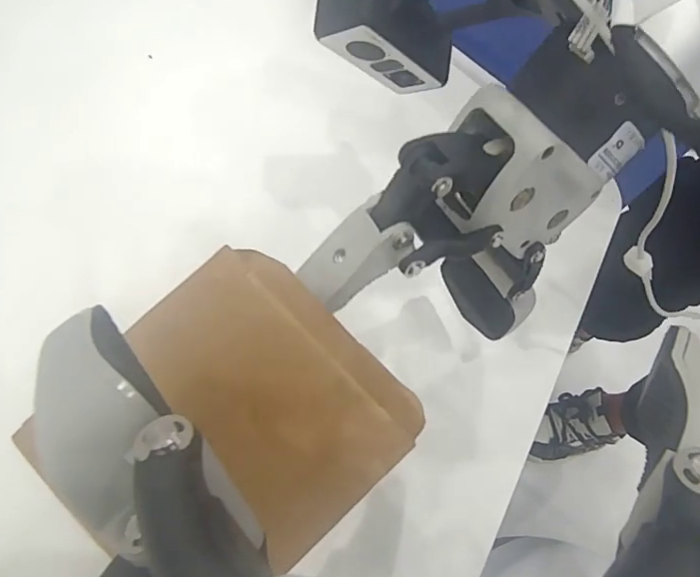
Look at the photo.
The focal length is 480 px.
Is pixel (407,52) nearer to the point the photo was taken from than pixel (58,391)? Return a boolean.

false

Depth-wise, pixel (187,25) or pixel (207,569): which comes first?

pixel (207,569)

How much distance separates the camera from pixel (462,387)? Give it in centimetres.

27.6 cm

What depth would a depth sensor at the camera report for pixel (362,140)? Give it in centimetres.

35.4 cm

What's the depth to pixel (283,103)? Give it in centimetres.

35.1 cm

